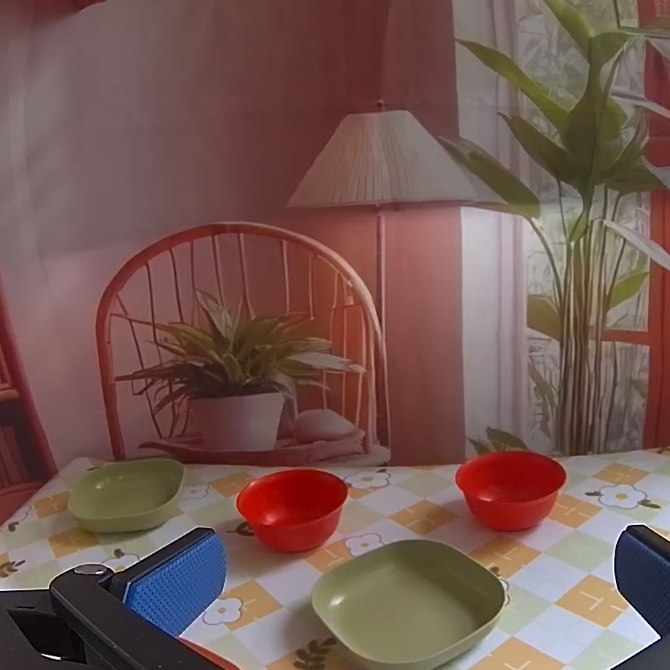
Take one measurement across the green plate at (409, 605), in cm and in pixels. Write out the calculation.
True size ≈ 14.5 cm
Edges: (337, 639), (490, 571)
Size in pixels = √((490 - 337)² + (639 - 571)²) = 167 px
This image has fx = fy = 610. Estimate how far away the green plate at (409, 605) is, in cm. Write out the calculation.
Depth = focal length · true size / size in pixels = 610 · 14.5 / 167 = 53.0 cm
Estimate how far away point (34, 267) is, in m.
0.709
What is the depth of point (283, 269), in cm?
78.1
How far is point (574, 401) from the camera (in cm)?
90.1
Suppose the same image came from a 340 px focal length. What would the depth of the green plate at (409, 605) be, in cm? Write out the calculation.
Depth = focal length · true size / size in pixels = 340 · 14.5 / 167 = 29.5 cm
